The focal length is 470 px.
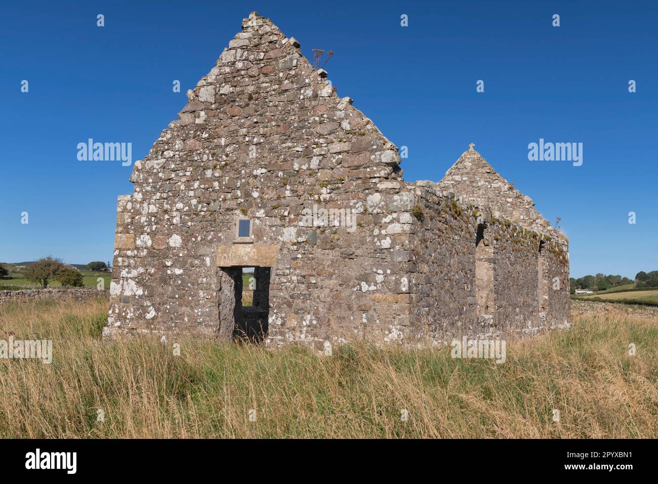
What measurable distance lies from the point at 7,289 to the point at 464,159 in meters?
22.9

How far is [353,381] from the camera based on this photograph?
5.77 m

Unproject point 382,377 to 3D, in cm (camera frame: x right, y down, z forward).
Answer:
(61, 153, 537)

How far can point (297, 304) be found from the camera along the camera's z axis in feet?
28.2

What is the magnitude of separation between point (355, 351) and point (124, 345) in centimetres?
367

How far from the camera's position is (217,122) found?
32.2 feet

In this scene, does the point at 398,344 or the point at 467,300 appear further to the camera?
the point at 467,300

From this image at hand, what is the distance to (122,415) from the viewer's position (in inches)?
191

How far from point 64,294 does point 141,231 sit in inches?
570

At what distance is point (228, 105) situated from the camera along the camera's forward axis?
975 cm

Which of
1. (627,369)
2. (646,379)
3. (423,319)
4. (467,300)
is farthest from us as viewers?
(467,300)

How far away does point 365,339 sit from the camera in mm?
7695

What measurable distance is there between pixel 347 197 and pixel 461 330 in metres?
3.57

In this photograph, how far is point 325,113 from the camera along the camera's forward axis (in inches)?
345

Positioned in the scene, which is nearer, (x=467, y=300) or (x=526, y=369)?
(x=526, y=369)

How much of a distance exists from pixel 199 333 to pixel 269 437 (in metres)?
5.43

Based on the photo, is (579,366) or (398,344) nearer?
(579,366)

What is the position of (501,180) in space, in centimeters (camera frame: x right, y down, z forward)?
(585, -207, 1608)

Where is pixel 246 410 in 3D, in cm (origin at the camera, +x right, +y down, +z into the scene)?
(-83, 171, 480)

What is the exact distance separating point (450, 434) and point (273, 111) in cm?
700

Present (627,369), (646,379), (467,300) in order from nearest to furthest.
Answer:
(646,379) < (627,369) < (467,300)

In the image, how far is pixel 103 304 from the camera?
14.7m

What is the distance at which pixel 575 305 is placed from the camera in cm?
2402
